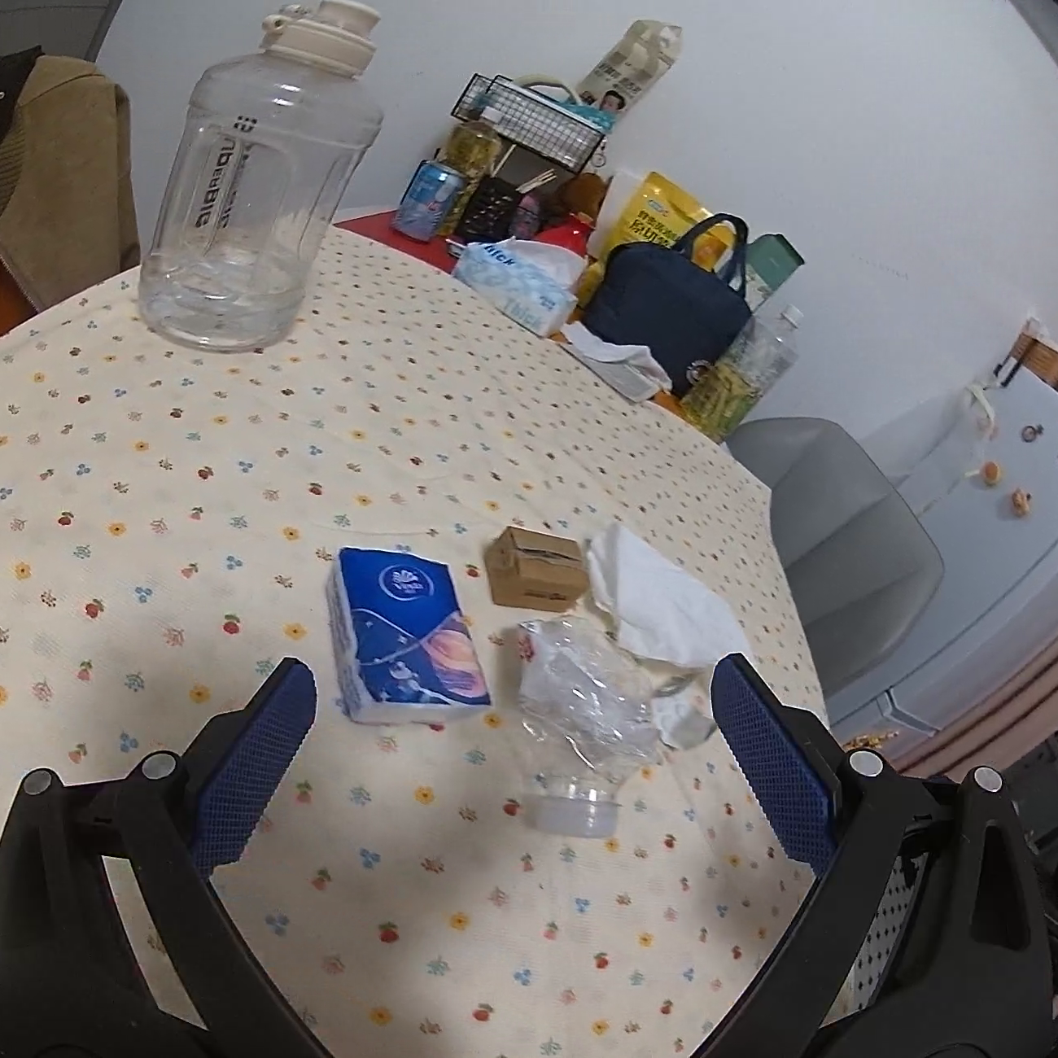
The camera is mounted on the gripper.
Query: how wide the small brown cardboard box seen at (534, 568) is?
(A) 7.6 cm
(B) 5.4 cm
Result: B
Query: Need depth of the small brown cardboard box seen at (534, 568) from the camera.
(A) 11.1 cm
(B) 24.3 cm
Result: B
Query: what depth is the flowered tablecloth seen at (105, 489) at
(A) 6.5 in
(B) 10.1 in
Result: A
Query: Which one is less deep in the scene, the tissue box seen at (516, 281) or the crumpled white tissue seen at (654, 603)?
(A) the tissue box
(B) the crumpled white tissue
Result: B
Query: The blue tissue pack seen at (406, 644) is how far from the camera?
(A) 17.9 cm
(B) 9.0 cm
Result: A
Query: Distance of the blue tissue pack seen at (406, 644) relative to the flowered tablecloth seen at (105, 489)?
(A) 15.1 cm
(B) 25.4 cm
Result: A
